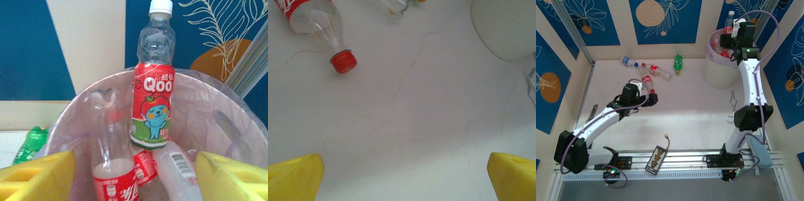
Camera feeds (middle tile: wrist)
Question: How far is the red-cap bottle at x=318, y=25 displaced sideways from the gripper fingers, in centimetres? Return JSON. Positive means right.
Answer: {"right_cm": -10.4}

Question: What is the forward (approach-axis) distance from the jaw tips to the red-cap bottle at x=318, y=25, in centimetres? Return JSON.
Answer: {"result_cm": 14.9}

